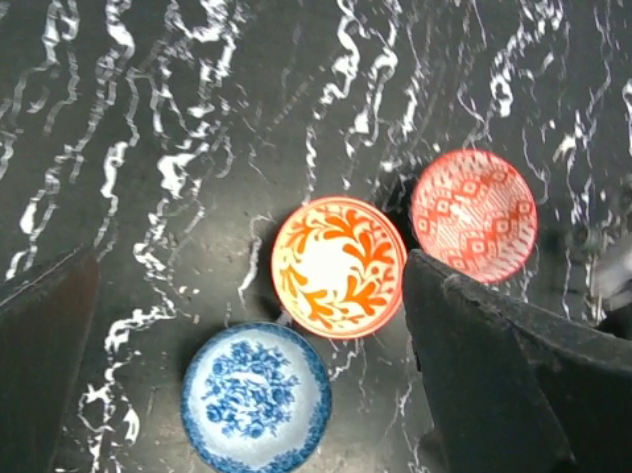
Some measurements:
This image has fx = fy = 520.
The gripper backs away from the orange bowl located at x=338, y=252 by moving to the left.
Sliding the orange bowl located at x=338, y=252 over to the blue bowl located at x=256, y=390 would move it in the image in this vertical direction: down.
